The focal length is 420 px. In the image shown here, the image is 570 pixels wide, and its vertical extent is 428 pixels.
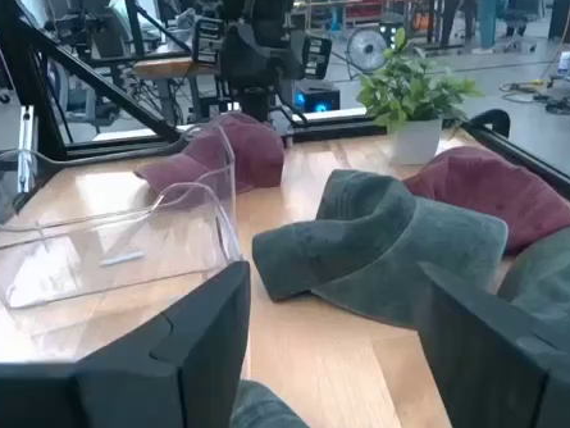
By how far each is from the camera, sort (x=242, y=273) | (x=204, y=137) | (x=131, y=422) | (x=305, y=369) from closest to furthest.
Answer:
(x=131, y=422) → (x=242, y=273) → (x=305, y=369) → (x=204, y=137)

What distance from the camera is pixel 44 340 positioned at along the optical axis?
354 mm

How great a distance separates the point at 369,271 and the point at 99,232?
242mm

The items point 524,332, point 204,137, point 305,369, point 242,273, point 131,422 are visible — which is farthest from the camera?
point 204,137

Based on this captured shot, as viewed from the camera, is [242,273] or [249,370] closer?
[242,273]

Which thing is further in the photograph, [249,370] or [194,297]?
[249,370]

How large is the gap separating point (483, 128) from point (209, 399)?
78.5 centimetres

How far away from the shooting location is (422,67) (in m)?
0.59

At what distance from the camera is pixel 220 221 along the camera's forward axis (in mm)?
411

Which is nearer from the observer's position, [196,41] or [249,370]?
[249,370]

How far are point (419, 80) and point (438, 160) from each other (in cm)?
13.3

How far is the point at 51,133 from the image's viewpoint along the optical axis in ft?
2.42

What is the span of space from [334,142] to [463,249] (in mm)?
449

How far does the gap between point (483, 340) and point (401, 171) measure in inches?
22.85

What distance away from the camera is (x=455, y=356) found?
81mm

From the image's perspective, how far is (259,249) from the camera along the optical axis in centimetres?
37.8

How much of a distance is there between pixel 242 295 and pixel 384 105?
0.56 m

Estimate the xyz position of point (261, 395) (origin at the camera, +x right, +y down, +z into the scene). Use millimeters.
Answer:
(-12, 94, 212)

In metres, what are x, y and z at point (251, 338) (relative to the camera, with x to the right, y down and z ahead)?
(-0.027, 0.103, 0.339)

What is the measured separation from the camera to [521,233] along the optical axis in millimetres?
407

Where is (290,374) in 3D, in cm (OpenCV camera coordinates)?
(0.4, 11.8, 30.1)

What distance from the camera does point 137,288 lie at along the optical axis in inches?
16.16

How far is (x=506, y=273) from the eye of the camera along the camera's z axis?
0.36 metres
